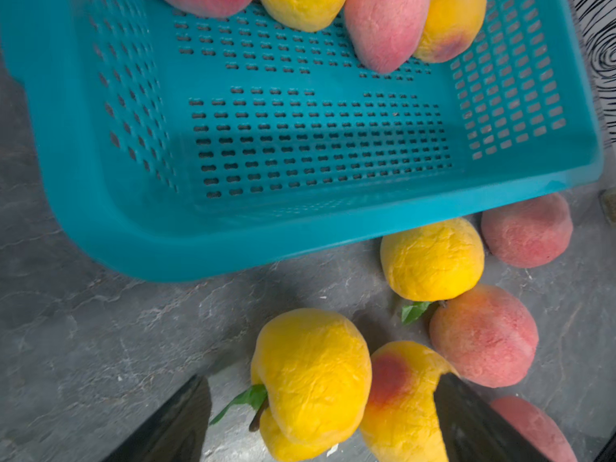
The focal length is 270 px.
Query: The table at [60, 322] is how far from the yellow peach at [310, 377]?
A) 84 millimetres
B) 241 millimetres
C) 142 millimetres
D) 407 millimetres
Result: C)
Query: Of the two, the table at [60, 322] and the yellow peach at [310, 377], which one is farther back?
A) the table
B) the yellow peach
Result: A)
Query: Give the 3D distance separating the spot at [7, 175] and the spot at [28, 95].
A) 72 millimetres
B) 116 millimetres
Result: B)
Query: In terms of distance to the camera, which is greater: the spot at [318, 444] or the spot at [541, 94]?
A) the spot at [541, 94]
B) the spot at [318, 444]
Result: A)
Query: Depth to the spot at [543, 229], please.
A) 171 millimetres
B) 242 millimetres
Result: B)
